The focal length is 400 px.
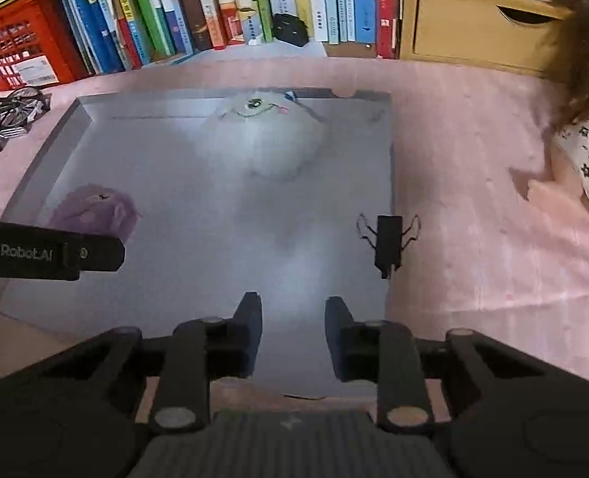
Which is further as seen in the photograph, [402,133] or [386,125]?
[402,133]

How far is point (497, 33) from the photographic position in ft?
1.039

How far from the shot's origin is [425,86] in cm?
34.2

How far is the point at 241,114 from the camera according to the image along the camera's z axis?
0.285 meters

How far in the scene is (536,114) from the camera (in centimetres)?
31.2

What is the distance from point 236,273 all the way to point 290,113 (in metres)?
0.121

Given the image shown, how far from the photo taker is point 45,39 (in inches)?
13.61

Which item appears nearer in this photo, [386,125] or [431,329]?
[431,329]

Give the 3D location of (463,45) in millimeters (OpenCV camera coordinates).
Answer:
(170, -190, 338)

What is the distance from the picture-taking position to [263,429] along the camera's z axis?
0.057 metres

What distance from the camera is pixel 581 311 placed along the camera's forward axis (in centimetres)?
22.0

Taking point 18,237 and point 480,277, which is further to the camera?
point 480,277

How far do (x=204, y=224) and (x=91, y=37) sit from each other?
0.964ft

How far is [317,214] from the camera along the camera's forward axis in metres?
0.276

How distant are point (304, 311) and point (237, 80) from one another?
0.249 meters

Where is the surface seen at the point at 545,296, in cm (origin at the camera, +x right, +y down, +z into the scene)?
(16.9, 4.2, 23.0)

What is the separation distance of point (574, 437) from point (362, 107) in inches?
11.59

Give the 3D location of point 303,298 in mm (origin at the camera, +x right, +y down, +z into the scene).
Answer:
(5, 37, 246)

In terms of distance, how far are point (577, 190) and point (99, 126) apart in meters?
0.427

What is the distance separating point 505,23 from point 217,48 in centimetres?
31.5

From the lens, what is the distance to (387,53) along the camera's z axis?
0.370m

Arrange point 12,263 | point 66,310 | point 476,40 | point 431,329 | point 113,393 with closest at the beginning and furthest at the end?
point 113,393 → point 12,263 → point 431,329 → point 66,310 → point 476,40

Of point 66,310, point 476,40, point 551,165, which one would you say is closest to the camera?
point 66,310
